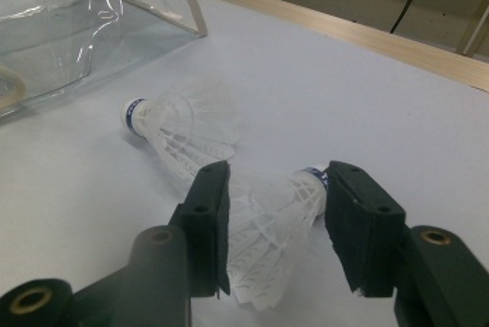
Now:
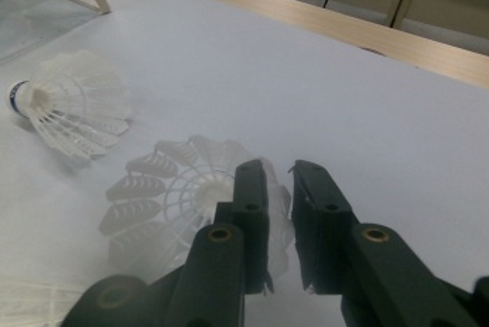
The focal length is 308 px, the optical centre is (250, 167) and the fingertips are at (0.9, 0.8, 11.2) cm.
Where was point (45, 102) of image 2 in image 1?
[157, 121]
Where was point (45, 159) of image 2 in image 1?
[153, 178]
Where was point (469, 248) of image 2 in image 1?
out of view
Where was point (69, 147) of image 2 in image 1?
[180, 169]
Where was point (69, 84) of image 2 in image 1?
[182, 105]
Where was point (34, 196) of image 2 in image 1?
[144, 216]
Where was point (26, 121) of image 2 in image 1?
[135, 138]
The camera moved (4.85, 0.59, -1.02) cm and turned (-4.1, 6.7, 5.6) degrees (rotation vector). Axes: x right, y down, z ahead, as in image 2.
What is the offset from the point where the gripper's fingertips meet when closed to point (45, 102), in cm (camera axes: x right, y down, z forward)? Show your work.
Match in image 1: (157, 121)
Lens distortion: small
With the camera's turn undone = (157, 121) rotated by (4.1, -6.7, -5.6) degrees = (109, 107)
Parallax in x = 109 - 45 = 64 px
Pixels from centre = 109 - 250 = -141 px
Depth = (focal length * move right - pixels from centre * move ahead) / parallax = (308 * 4.85 - (-141) * (-1.02)) / 64 = (1493.8 - 143.82) / 64 = 1349.98 / 64 = 21.1 cm
Right of the camera ~ -14.2 cm
Down from the camera ~ -4.5 cm
From the fingertips = (right, down, depth) - fingertips = (-14.2, -4.5, 21.1) - (0.9, 0.8, 11.2) = (-15.1, -5.3, 9.9) cm
Between the fingers? no
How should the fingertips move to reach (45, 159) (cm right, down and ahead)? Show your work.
Match in image 1: (153, 178)
Lens distortion: small
With the camera's turn undone = (153, 178) rotated by (4.1, -6.7, -5.6) degrees = (112, 168)
Parallax in x = 112 - 45 = 67 px
Pixels from centre = 112 - 250 = -138 px
Depth = (focal length * move right - pixels from centre * move ahead) / parallax = (308 * 4.85 - (-138) * (-1.02)) / 67 = (1493.8 - 140.76) / 67 = 1353.04 / 67 = 20.2 cm
Right of the camera = (x - centre x) * depth / focal length = (45 - 250) * 20.2 / 308 = -13.4 cm
Down from the camera = (y - centre y) * depth / focal length = (159 - 167) * 20.2 / 308 = -0.5 cm
From the fingertips = (right, down, depth) - fingertips = (-13.4, -0.5, 20.2) - (0.9, 0.8, 11.2) = (-14.3, -1.3, 9.0) cm
Between the fingers? no
